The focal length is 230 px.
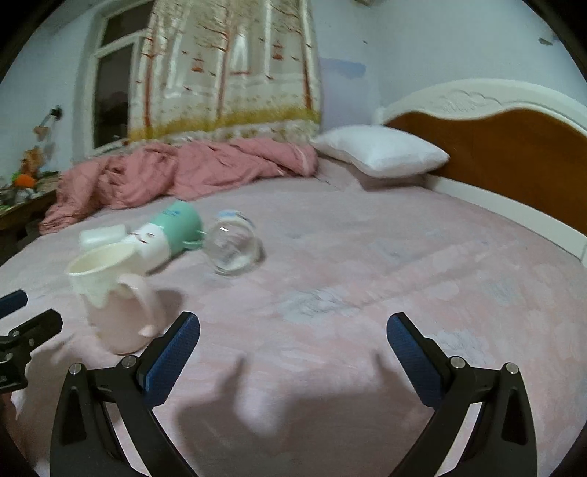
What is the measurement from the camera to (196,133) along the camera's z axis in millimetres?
1112

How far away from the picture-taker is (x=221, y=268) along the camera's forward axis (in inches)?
12.16

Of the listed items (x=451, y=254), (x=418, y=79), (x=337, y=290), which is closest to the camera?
(x=337, y=290)

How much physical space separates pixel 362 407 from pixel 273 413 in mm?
61

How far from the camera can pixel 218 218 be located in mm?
325

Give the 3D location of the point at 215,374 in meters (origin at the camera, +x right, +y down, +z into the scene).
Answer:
(-0.062, 0.100, 0.152)

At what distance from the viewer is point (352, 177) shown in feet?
2.873

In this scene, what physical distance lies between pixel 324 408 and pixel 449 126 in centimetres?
106.8

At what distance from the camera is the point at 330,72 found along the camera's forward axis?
1094 mm

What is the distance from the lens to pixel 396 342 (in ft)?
0.312

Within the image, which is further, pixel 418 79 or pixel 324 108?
pixel 324 108

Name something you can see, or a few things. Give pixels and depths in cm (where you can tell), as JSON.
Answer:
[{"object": "rumpled pink quilt", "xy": [176, 176], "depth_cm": 93.4}, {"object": "white pillow", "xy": [382, 150], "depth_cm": 69.7}, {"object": "curtained window", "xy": [228, 73]}]

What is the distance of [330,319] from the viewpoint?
0.212 meters

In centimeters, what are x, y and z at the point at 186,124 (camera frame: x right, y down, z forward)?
(-62.2, -72.4, 106.1)

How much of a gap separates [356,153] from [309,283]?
2.161 ft

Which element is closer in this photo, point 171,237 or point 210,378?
point 210,378

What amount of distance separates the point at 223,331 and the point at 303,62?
140.9 centimetres

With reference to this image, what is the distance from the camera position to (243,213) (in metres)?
0.591
